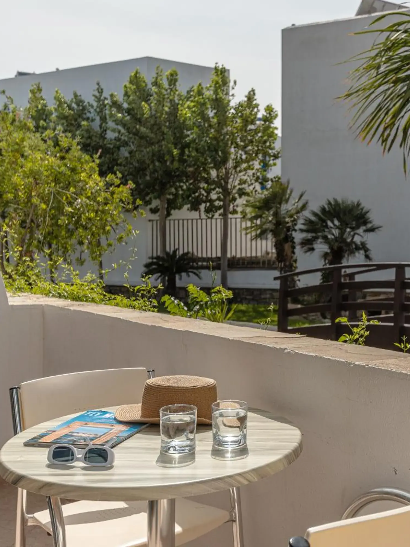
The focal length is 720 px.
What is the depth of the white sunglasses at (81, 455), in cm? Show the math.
Endpoints: (47, 453), (114, 457)
Physical size ≈ 16.7 cm
Apparent size = sqrt((114 - 47)^2 + (457 - 453)^2) = 67 px
Distance from the camera = focal length * physical size / apparent size = 720 * 16.7 / 67 = 179.5 cm
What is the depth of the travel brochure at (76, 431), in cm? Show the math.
Endpoints: (24, 443), (144, 424)
Physical size ≈ 35.2 cm
Apparent size = sqrt((144 - 24)^2 + (443 - 424)^2) = 121 px
Distance from the camera = focal length * physical size / apparent size = 720 * 35.2 / 121 = 209.5 cm
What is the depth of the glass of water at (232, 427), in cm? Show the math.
Endpoints: (230, 399), (230, 449)
Physical size ≈ 13.2 cm
Apparent size = 449 - 399 = 50 px
Distance from the camera = focal length * physical size / apparent size = 720 * 13.2 / 50 = 190.1 cm
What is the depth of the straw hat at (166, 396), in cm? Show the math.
Endpoints: (117, 408), (211, 409)
Physical size ≈ 28.3 cm
Apparent size = sqrt((211 - 117)^2 + (409 - 408)^2) = 94 px
Distance from the camera = focal length * physical size / apparent size = 720 * 28.3 / 94 = 216.8 cm
